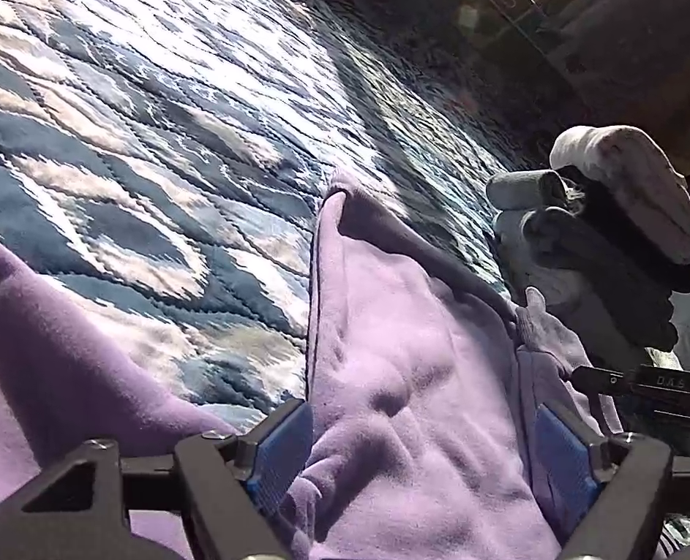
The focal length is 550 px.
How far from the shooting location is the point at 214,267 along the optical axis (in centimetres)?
23.1

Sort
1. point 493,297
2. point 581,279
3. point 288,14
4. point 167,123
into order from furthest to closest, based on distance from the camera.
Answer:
point 288,14 > point 581,279 > point 493,297 > point 167,123

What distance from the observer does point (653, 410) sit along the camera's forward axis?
0.325 m

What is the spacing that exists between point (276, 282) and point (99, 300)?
0.321 ft

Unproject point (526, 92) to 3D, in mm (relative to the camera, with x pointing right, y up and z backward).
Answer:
(626, 670, -1775)

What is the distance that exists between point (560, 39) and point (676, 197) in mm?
1351

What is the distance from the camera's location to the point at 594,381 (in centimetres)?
35.1

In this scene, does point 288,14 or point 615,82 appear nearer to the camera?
point 288,14

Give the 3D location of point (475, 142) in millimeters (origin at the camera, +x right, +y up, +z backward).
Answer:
(284, 308, -1160)

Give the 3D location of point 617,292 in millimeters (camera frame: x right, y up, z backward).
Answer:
(286, -13, -524)

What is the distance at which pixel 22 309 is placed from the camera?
0.130 metres

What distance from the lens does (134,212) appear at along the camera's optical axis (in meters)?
0.216

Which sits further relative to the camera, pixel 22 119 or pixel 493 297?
pixel 493 297

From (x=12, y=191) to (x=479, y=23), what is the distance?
175.2cm

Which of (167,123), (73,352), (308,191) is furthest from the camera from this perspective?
(308,191)

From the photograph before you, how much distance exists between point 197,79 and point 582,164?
411 mm

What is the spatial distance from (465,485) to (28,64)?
29.5cm

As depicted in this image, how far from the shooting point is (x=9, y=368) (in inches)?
4.89

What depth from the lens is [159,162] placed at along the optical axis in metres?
0.260

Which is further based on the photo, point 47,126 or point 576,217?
point 576,217

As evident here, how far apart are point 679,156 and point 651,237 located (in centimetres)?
156.7

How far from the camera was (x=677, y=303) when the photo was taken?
3.317 feet

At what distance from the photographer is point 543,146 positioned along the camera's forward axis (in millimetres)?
1886
